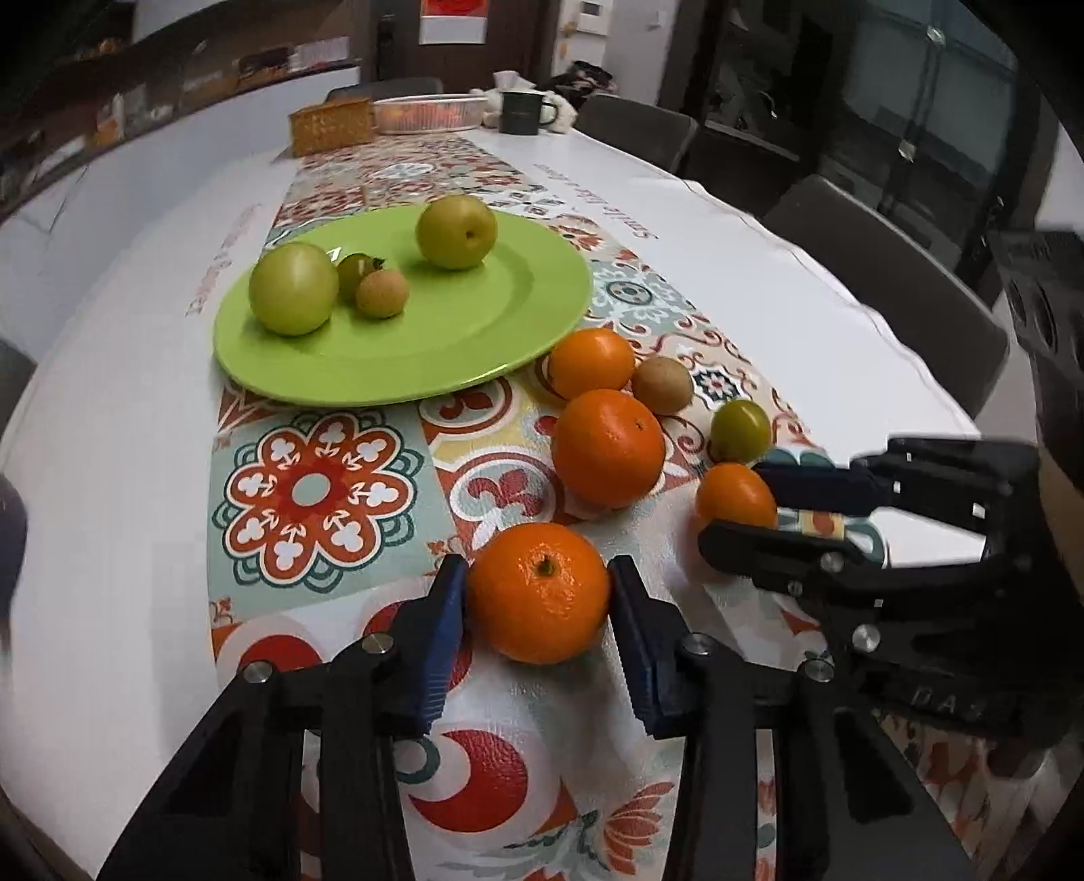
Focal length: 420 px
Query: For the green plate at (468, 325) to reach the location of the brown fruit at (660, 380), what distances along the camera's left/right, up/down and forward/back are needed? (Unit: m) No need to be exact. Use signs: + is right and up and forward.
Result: 0.09, -0.04, -0.04
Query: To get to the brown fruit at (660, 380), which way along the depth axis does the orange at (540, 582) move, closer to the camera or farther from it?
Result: farther
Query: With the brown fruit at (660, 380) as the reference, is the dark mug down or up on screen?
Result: up
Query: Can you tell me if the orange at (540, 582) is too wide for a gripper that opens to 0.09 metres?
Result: No
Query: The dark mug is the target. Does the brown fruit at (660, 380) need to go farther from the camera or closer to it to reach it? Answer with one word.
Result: farther
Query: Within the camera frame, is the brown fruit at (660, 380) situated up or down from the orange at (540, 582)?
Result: up
